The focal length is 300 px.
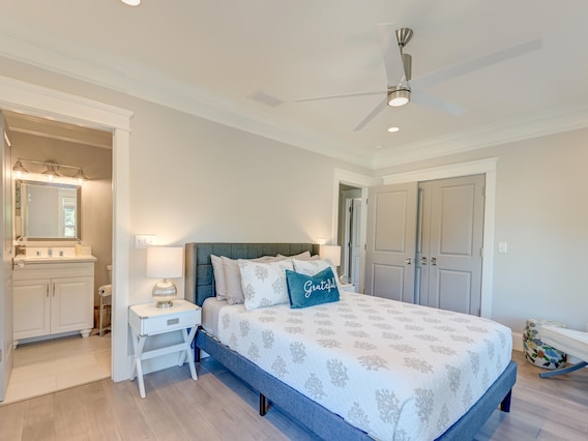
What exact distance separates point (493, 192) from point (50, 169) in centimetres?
551

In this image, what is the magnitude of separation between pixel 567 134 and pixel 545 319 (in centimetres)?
199

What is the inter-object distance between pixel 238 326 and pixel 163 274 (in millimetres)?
754

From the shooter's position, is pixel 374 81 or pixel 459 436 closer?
pixel 459 436

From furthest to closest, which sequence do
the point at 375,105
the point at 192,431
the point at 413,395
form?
1. the point at 375,105
2. the point at 192,431
3. the point at 413,395

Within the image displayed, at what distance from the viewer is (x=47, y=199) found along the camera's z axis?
3610mm

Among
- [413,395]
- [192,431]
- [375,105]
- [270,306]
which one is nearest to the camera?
[413,395]

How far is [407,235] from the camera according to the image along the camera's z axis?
4519 mm

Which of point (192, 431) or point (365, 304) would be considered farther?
point (365, 304)

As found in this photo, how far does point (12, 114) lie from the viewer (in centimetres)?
295

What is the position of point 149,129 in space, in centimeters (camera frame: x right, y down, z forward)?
(-130, -82, 265)

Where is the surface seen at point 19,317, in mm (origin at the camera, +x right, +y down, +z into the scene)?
(-2868, 1009, 3008)

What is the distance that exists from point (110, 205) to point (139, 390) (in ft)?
8.78

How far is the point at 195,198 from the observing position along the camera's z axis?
2971 mm

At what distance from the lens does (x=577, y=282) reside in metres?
3.22

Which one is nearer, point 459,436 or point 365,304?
point 459,436

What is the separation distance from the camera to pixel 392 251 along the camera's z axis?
468 cm

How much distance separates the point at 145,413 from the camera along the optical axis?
206 cm

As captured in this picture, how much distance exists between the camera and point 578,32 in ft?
6.70

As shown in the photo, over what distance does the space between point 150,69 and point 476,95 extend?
301 cm

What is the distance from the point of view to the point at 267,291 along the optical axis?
8.52ft

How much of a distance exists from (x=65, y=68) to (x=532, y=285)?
494 cm

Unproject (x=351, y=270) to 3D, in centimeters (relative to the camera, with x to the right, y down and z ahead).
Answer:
(117, 103, 626)
